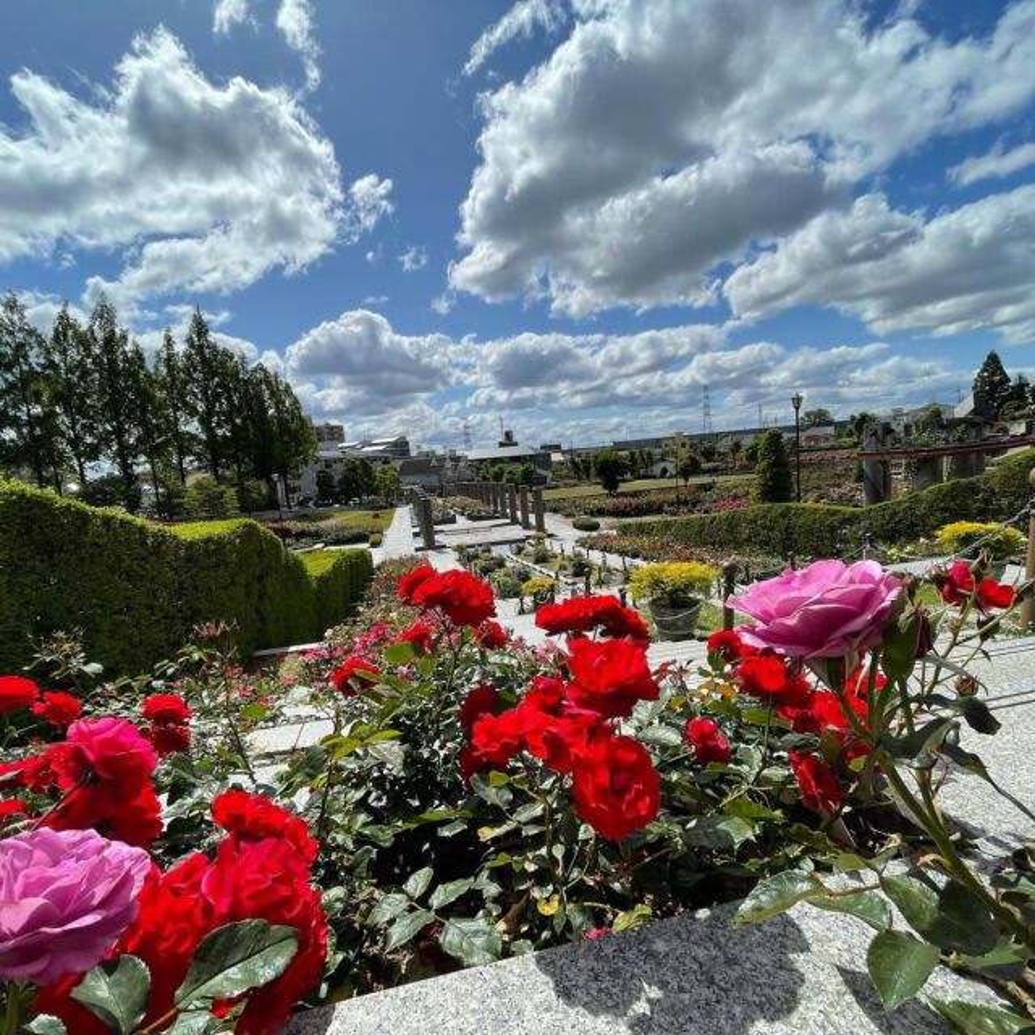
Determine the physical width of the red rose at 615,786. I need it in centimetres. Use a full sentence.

The red rose at 615,786 measures 7.3 cm across.

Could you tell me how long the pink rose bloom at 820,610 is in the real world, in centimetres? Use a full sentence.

From one end to the other, the pink rose bloom at 820,610 is roughly 10.9 cm.

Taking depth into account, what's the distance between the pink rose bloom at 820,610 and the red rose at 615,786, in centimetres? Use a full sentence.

The distance of the pink rose bloom at 820,610 from the red rose at 615,786 is about 18.4 cm.

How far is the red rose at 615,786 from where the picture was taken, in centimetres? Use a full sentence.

The distance between the lens and the red rose at 615,786 is 46.6 cm.

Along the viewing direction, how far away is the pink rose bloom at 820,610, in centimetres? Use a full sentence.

From the lens, the pink rose bloom at 820,610 is about 43.7 cm away.

